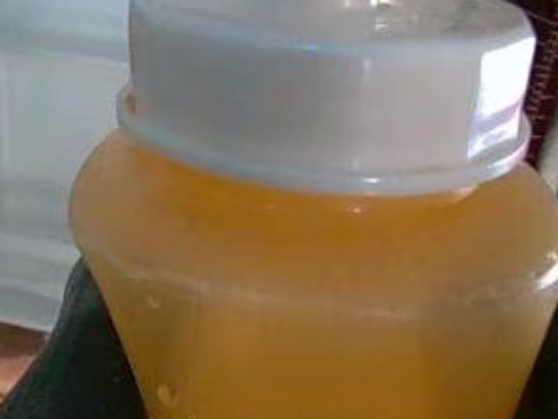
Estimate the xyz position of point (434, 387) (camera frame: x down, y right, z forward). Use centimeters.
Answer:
(1.4, 1.2, 5.9)

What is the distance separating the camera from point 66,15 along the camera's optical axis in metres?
0.777

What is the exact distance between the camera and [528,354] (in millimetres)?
62

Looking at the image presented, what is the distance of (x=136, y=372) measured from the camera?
64 mm

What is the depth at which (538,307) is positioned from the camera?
0.061m

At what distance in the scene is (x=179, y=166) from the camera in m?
0.063

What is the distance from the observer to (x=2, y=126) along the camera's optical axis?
845 millimetres

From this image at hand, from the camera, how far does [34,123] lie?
84.4 cm

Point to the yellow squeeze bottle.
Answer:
(322, 361)

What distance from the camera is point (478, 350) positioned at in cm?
5.9
